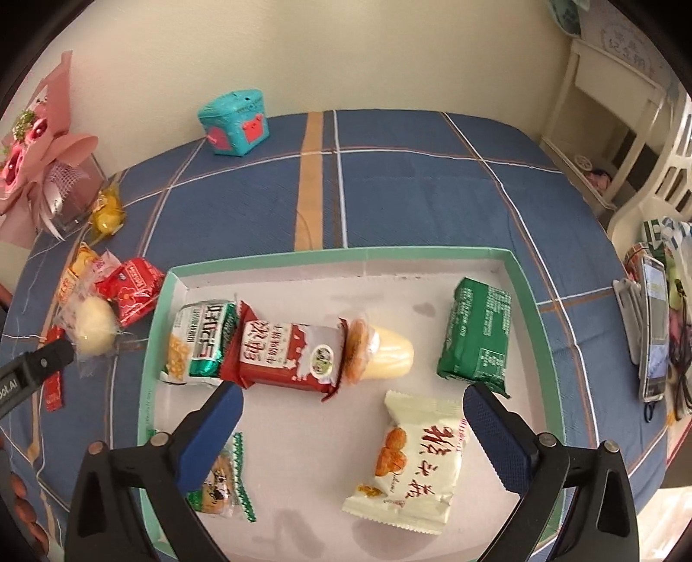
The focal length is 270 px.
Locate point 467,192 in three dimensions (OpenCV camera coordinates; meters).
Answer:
(0.133, -0.127, 0.262)

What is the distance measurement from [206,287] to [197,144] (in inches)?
13.40

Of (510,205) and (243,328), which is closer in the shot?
(243,328)

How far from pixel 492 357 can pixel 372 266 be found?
112mm

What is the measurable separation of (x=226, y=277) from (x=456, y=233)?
0.698ft

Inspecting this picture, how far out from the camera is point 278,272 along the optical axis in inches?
8.03

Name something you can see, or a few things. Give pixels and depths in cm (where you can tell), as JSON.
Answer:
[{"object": "green pack", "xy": [475, 331], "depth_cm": 16.1}, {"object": "stand", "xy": [631, 319]}, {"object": "jelly cup", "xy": [389, 352], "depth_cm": 15.3}, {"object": "green-rimmed white tray", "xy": [337, 253], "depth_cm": 19.3}, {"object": "cream pack", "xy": [411, 463], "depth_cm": 13.1}, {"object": "red-white pack", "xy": [285, 355], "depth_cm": 15.8}]

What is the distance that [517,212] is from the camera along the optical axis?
0.252 meters

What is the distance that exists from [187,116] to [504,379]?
0.579 meters

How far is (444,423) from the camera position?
0.143 meters

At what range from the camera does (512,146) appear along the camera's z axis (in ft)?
1.096

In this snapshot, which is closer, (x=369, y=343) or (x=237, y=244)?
(x=369, y=343)

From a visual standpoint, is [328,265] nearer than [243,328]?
No

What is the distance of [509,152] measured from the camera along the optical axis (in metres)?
0.320

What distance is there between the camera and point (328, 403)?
0.168 meters

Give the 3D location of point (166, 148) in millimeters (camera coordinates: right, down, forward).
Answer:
(-360, -305, 359)

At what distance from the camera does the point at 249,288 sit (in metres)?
0.208

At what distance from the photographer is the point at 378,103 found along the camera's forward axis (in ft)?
1.209
